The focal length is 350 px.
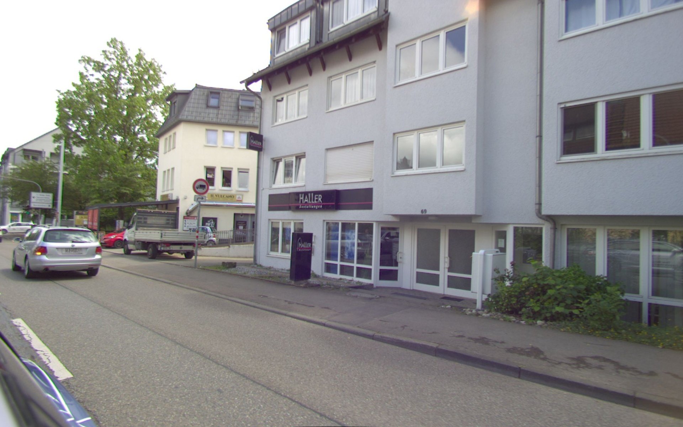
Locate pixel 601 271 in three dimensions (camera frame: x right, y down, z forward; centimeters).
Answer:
(564, 123, 756)

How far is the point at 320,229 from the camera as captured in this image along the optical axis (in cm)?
1299

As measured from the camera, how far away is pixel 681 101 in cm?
818

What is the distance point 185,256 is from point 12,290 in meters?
9.63

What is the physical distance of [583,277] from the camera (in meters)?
6.51

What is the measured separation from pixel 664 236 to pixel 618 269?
40.5 inches

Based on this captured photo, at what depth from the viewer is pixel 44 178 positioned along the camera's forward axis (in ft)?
114

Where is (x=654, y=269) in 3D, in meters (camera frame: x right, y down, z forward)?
(6.28, 1.09, 7.00)

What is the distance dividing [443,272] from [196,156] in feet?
69.9

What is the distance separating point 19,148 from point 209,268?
184ft

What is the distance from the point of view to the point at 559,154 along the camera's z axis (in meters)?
7.67

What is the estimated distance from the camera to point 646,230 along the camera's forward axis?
7.11m

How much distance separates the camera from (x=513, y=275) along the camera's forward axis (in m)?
6.73

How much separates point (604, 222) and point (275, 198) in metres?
11.0

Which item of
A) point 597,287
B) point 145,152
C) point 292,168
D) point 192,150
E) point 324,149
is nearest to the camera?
point 597,287

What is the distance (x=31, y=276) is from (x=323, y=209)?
854 centimetres

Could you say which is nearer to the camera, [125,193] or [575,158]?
[575,158]

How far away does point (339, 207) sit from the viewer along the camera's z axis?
1253 centimetres

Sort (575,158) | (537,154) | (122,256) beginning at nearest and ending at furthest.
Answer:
(575,158), (537,154), (122,256)

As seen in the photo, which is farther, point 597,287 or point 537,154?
point 537,154

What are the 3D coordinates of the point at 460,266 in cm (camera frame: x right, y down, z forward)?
(361, 152, 1030)

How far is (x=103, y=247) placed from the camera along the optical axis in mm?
10278

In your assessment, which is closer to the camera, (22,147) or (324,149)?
(324,149)
